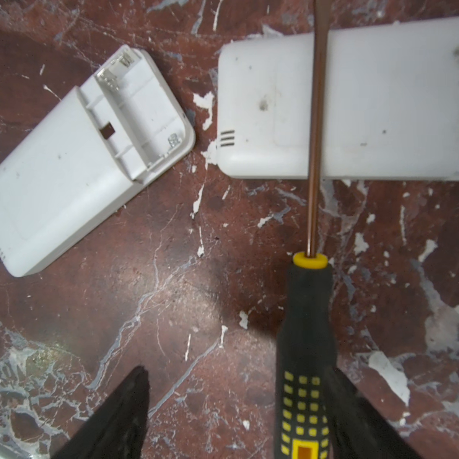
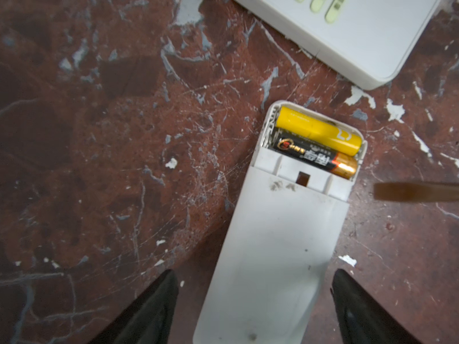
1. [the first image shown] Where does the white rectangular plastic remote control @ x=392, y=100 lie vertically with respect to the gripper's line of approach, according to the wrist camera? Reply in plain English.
The vertical component of the white rectangular plastic remote control @ x=392, y=100's offset from the gripper axis, in the wrist image, is 8.5cm up.
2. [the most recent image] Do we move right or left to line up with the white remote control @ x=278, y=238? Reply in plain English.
Aligning the TCP with the white remote control @ x=278, y=238 requires a shift to the right.
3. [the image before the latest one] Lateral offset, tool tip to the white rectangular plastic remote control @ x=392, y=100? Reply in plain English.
For the fingers to line up with the white rectangular plastic remote control @ x=392, y=100, the hand should shift 6.3cm to the right.
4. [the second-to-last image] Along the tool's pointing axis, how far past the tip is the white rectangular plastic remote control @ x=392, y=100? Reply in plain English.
The forward distance from the fingertips along the approach axis to the white rectangular plastic remote control @ x=392, y=100 is 4.7cm.
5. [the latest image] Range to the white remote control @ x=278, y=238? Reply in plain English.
The distance from the camera to the white remote control @ x=278, y=238 is 9.2cm.
